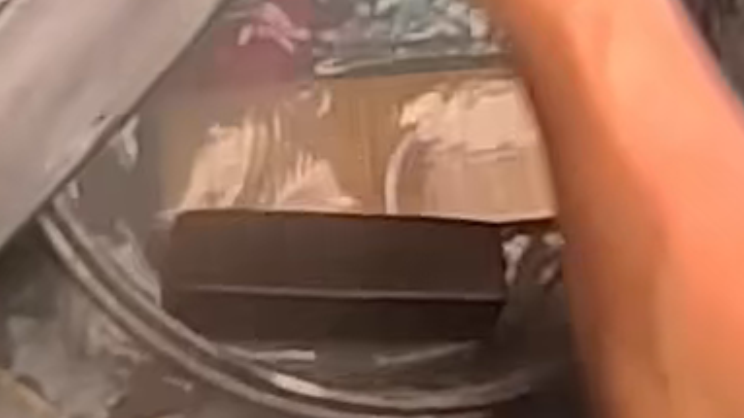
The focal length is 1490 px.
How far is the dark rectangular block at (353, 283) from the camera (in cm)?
71.3
